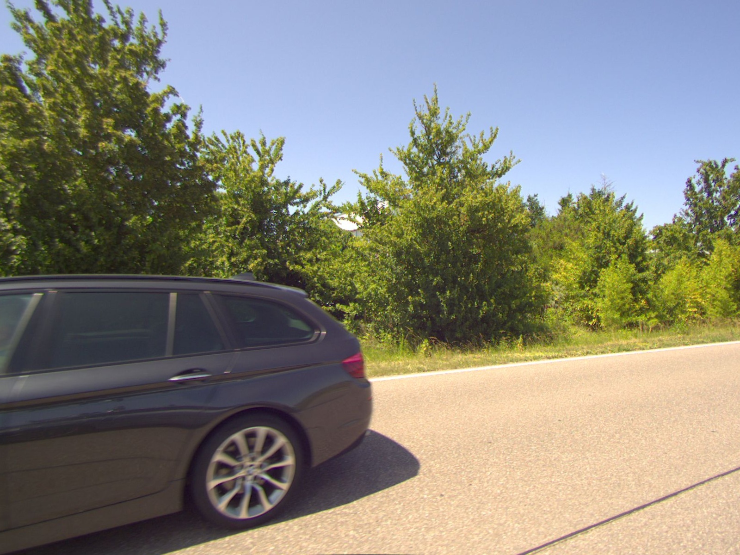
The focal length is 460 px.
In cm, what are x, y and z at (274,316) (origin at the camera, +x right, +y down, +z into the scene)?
(-71, 28, 340)

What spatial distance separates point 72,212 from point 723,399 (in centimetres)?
1051

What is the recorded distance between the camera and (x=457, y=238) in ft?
42.9

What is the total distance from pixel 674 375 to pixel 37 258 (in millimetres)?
10922

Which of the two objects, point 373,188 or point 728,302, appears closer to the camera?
point 373,188

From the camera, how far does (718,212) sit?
2501cm

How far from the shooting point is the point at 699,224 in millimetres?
24722

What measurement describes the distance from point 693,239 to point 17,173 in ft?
94.0

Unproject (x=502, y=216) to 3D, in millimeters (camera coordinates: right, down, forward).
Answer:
(3715, -1632, 12728)

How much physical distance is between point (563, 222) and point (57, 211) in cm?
2276

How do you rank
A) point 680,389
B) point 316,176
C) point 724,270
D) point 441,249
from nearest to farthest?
point 680,389, point 441,249, point 316,176, point 724,270

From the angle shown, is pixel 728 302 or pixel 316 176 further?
pixel 728 302

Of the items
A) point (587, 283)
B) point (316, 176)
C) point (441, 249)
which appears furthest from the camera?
point (587, 283)

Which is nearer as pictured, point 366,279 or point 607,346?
point 607,346

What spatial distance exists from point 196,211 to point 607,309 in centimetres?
1465

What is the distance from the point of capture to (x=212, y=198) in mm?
10192

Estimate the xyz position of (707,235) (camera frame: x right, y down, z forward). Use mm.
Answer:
(17006, -2048, 22954)

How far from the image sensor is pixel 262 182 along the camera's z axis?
15.0 metres

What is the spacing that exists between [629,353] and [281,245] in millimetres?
10458

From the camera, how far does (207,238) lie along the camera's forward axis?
14517mm

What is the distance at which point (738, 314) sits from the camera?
21163mm

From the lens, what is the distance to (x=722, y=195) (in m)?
24.1

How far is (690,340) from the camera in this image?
1188 cm
